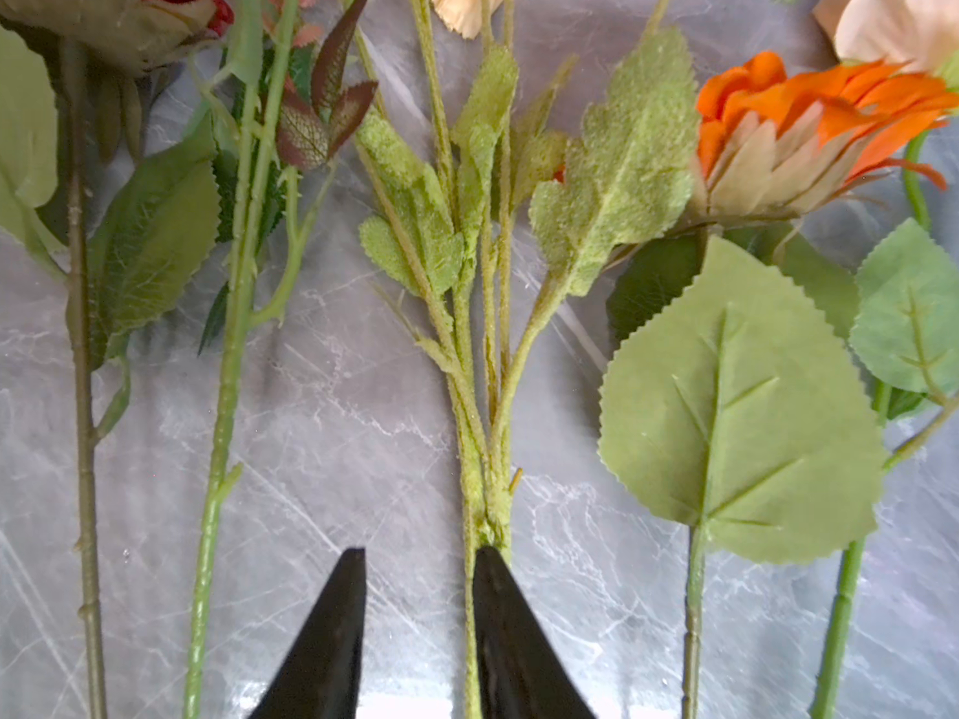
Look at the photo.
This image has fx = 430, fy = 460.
Prompt: On a round trip from its current spot to the orange flower seen at (796, 138) and back, does the gripper's outbound leg head left in the camera view?
Response: No

Prompt: Scanning the gripper right-to-left across the camera view, does it line up with the orange flower seen at (796, 138) after or before crossing where it is now?
Response: Before

